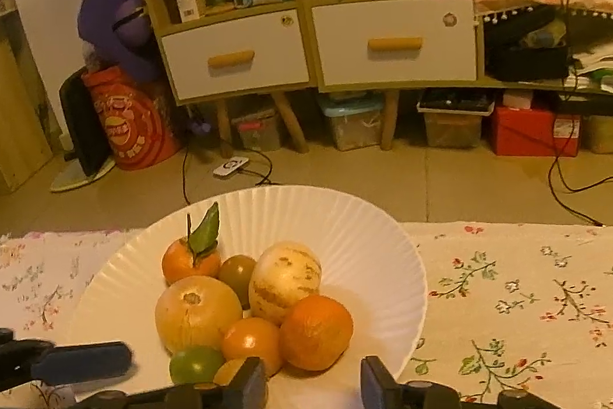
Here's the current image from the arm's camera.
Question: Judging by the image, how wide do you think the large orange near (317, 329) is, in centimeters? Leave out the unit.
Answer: 3.2

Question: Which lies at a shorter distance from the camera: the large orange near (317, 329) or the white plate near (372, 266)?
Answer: large orange

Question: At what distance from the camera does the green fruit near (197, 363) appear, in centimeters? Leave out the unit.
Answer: 20.7

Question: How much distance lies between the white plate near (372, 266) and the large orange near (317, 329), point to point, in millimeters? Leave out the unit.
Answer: 69

